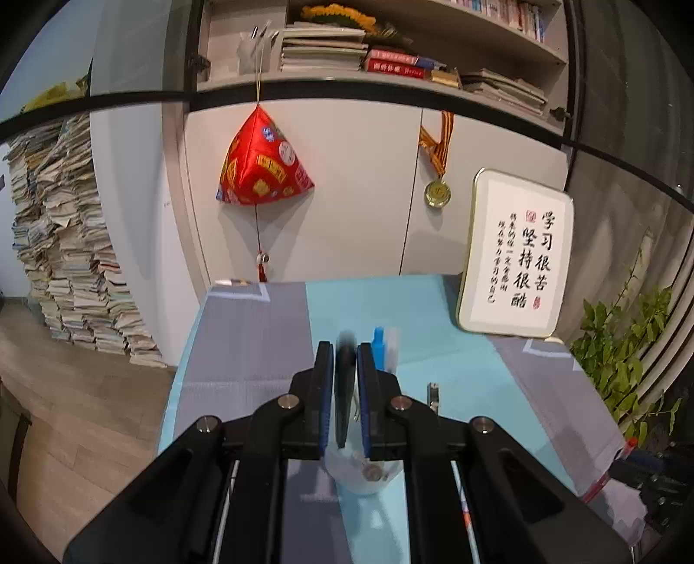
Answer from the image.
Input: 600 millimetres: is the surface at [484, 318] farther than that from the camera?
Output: no
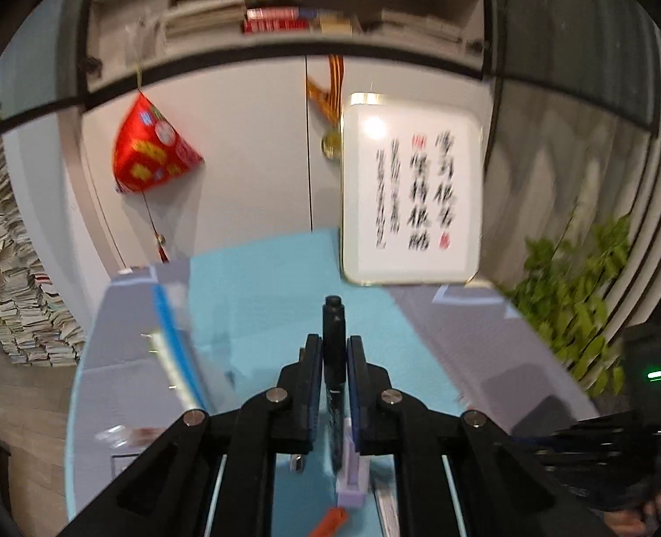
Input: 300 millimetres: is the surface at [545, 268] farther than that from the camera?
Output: yes
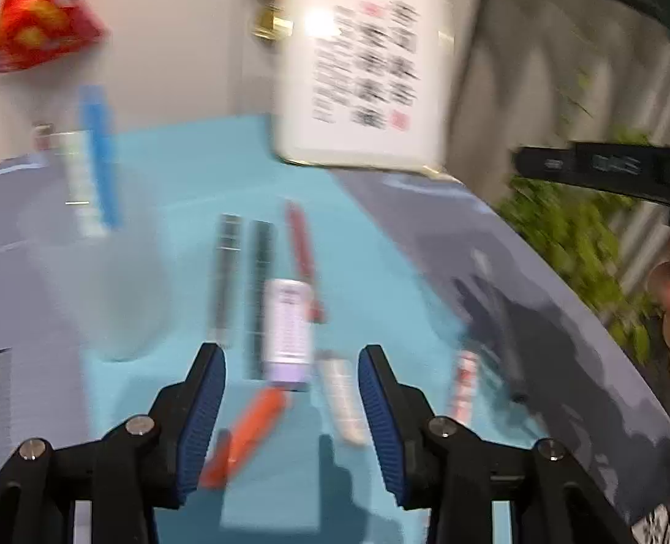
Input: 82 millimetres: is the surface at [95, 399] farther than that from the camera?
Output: yes
